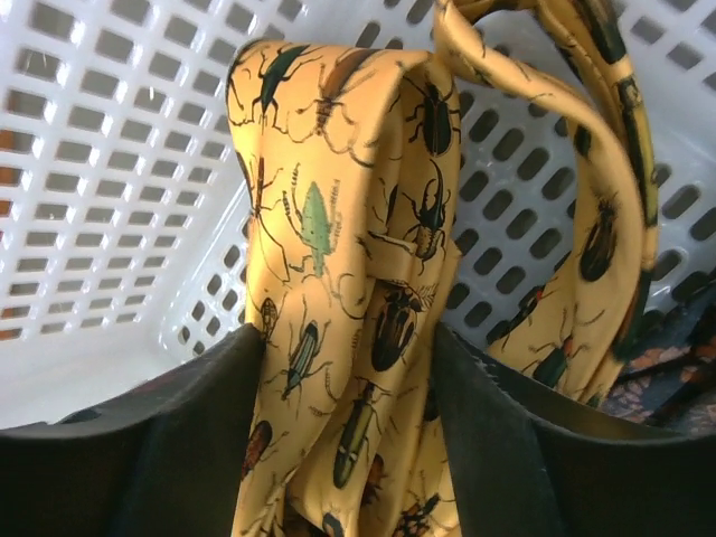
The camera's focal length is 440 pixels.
depth from camera for the spot at (661, 356)
Measure in centimetres. Answer: 12.2
Is it the spot at (131, 57) or the spot at (182, 241) that's farther from the camera? Answer: spot at (182, 241)
camera to the spot at (128, 304) distance pls
Measure in centimetres. Answer: 17.8
Give me the range from the camera to the spot at (188, 85). Measure in centimetres. Answer: 12.8
Guess how far the spot at (97, 167) is from the lens. Measure in centimetres. Answer: 12.8
What distance separates the spot at (408, 226) from the camera, in centimetres? Answer: 11.3
